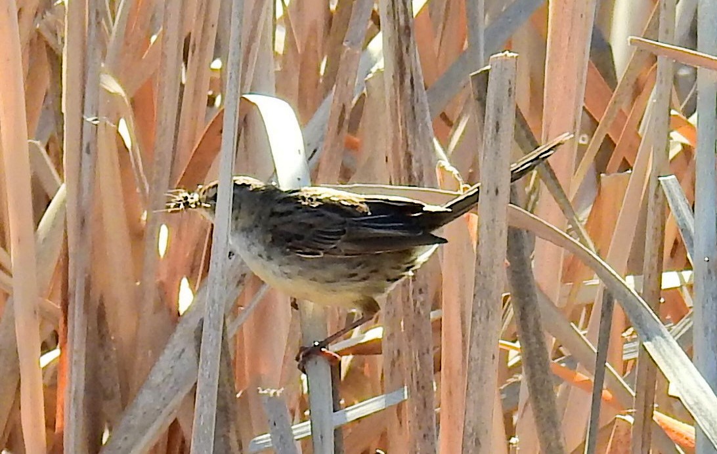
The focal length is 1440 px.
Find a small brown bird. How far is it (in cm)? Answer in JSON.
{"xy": [335, 237], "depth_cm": 53.3}
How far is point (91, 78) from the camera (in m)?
0.46
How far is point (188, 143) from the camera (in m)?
0.51
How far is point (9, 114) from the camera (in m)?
0.46
